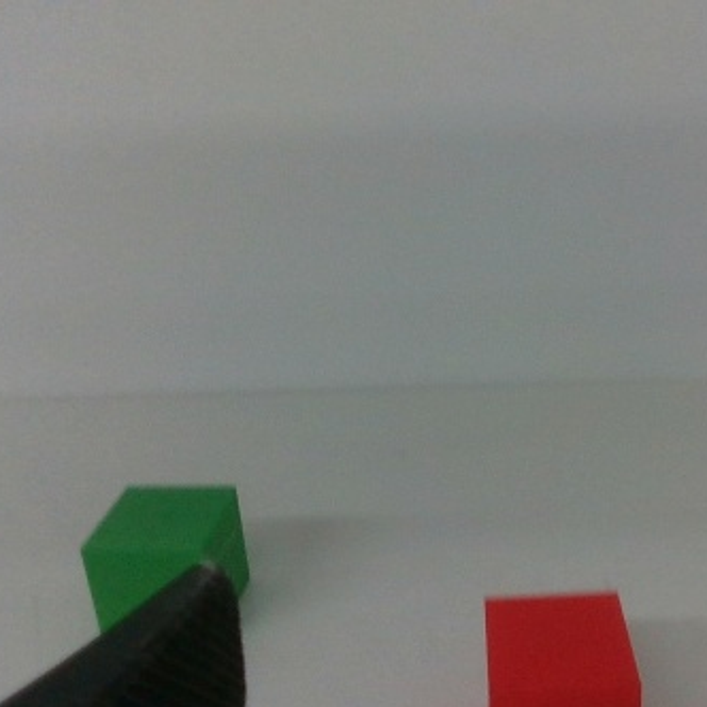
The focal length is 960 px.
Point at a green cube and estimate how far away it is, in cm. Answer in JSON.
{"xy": [167, 552], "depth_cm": 38.9}
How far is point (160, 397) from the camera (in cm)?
62.0
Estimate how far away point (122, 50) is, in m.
0.554
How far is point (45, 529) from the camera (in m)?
0.487
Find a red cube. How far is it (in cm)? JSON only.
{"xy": [561, 671], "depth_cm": 31.6}
